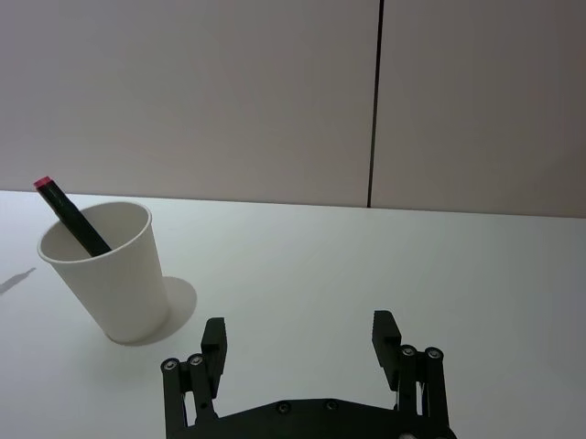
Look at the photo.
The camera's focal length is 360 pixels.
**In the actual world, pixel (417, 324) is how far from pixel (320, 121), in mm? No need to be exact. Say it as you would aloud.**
Two hundred fifty-seven millimetres.

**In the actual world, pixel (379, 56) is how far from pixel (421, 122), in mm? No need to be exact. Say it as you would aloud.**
Ninety-one millimetres.

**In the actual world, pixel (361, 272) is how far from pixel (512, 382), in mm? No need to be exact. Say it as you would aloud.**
One hundred sixty-nine millimetres.

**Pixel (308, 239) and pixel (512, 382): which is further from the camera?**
Pixel (308, 239).

